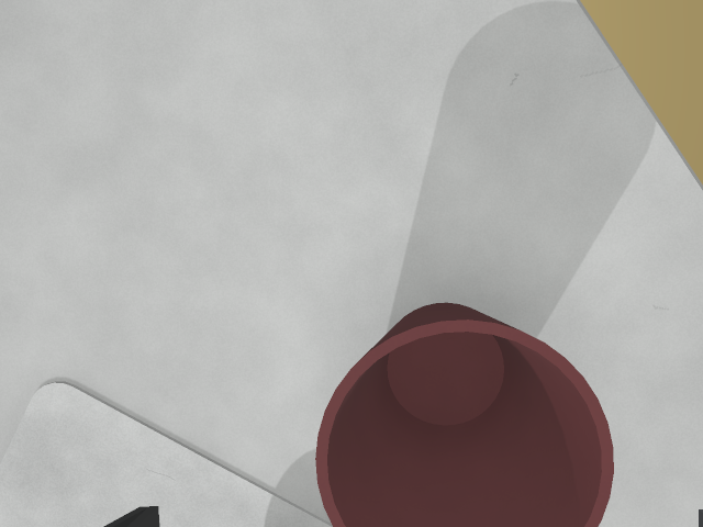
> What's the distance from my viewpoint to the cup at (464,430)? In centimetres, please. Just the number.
22.3
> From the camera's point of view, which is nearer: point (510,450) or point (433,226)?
point (510,450)
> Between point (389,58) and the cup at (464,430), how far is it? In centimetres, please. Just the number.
14.8
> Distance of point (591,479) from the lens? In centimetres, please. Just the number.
14.5
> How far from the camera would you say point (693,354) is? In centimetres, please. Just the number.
22.0
